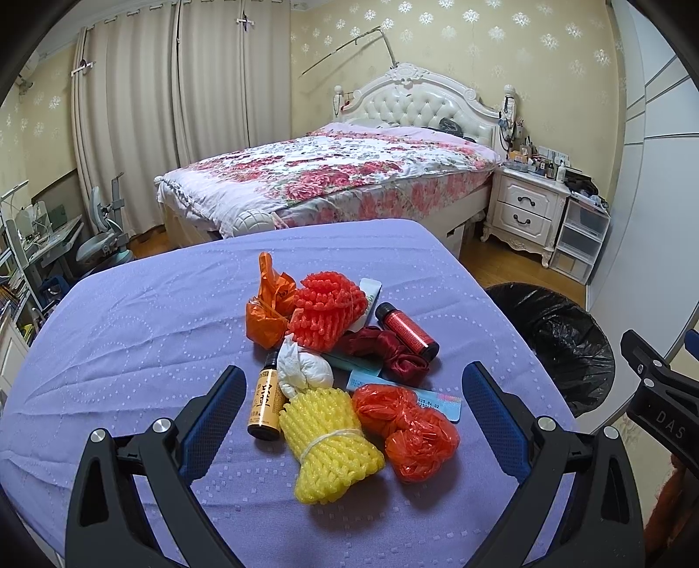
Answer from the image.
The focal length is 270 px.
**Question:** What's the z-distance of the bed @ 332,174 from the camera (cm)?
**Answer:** 72

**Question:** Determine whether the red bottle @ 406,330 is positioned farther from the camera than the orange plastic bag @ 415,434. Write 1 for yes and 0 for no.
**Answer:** 1

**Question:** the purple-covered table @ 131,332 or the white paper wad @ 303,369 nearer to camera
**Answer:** white paper wad

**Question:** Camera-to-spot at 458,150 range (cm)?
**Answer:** 129

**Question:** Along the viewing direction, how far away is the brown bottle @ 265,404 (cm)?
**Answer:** 17

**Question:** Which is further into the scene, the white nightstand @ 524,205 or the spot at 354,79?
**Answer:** spot at 354,79

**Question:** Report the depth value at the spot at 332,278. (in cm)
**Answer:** 21

